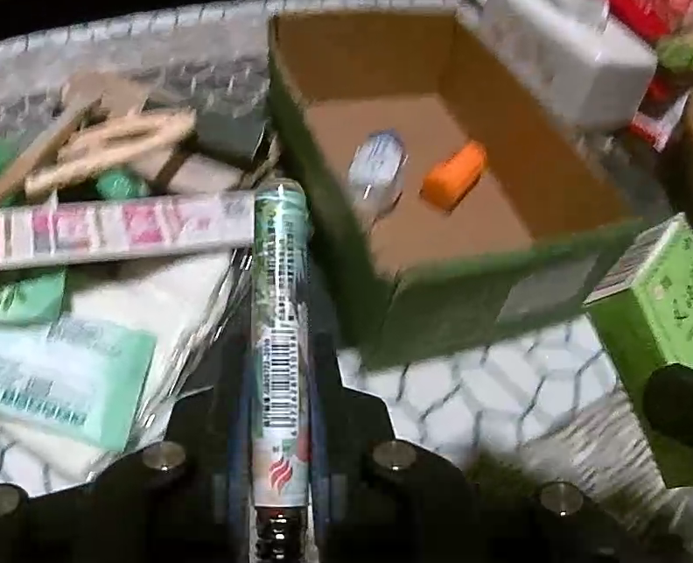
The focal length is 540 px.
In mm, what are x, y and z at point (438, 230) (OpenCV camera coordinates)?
(65, -35, 376)

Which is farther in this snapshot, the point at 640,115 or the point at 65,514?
the point at 640,115

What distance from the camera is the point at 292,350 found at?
0.099 metres

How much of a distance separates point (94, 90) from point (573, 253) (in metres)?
0.397

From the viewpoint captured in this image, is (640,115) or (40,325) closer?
(40,325)

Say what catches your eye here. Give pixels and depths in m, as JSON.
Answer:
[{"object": "slim tube", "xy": [279, 362], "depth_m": 0.098}, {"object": "cardboard box", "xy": [467, 292], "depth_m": 0.258}]

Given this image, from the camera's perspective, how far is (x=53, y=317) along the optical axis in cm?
25.5

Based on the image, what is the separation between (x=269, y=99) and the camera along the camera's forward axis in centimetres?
40.9

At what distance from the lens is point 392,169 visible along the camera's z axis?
37.3 centimetres

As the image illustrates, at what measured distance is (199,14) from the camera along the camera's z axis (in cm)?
53.3

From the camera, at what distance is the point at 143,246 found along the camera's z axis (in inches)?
11.02

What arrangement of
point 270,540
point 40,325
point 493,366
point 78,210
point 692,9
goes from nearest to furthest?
point 270,540 → point 40,325 → point 78,210 → point 493,366 → point 692,9

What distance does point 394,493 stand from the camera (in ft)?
0.255

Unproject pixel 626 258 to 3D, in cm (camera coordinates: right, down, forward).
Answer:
(7.7, -0.4, 13.5)

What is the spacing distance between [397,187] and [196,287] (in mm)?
160

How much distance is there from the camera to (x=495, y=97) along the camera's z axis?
397 millimetres

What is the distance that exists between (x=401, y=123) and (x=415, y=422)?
0.866 feet

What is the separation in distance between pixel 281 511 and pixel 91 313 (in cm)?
22.5
